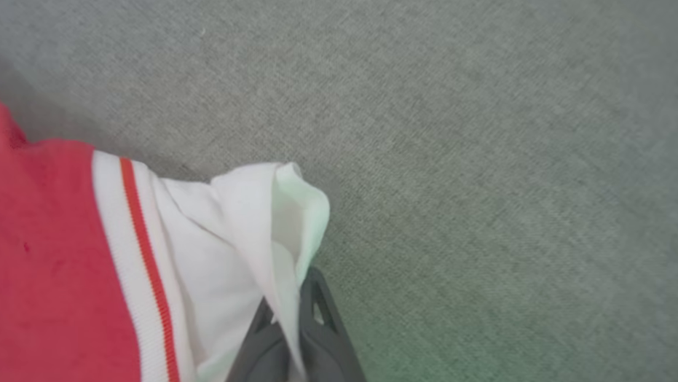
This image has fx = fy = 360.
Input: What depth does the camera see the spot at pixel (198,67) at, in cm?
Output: ~14.3cm.
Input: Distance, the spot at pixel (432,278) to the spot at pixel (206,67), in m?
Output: ~0.116m.
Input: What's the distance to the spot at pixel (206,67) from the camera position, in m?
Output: ~0.143m.
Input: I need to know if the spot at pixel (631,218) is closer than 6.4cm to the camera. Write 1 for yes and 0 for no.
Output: 0
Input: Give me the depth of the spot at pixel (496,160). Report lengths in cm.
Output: ~13.2cm.
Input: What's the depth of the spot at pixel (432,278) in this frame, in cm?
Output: ~11.8cm.
